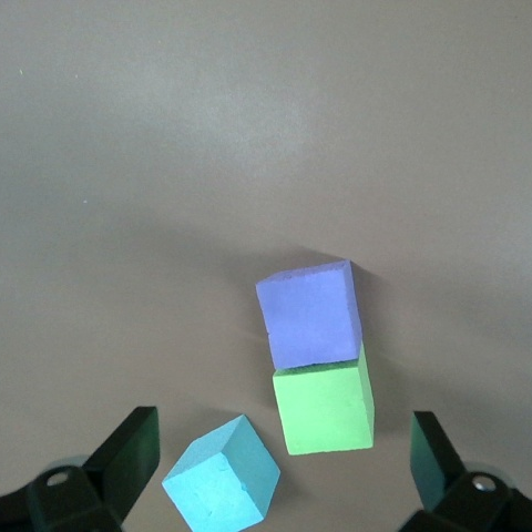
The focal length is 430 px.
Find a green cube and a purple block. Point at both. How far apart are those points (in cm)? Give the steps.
Green cube: at (325, 399), depth ~ 29.4 cm
Purple block: at (307, 304), depth ~ 28.7 cm
Difference across the image ~ 6.7 cm
Depth difference = 29.4 - 28.7 = 0.7 cm
Total distance = sqrt(difference across the image**2 + depth difference**2) = sqrt(6.7**2 + 0.7**2) = 6.7 cm
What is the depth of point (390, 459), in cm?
35.6
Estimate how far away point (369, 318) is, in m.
0.341
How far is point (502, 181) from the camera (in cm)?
31.0
